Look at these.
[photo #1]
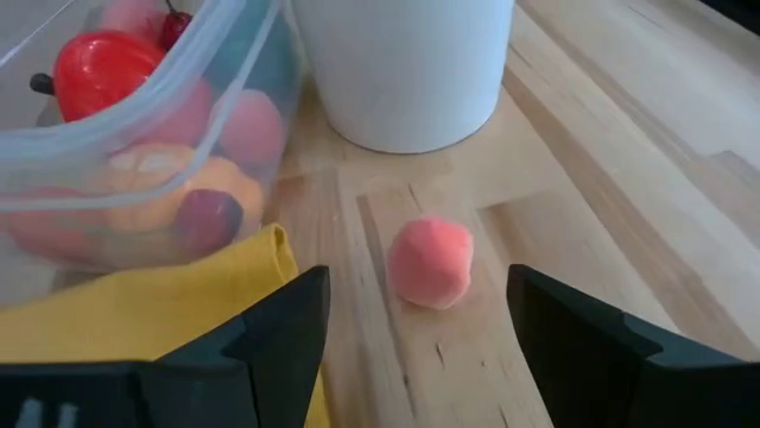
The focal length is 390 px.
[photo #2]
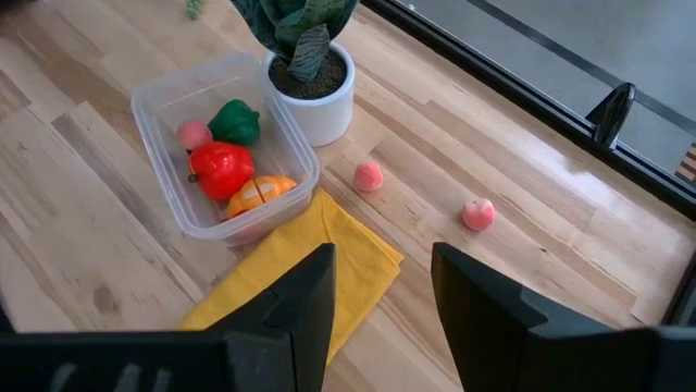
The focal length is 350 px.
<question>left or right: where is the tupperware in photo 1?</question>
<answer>Left.</answer>
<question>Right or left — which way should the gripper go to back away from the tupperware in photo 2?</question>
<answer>Right.</answer>
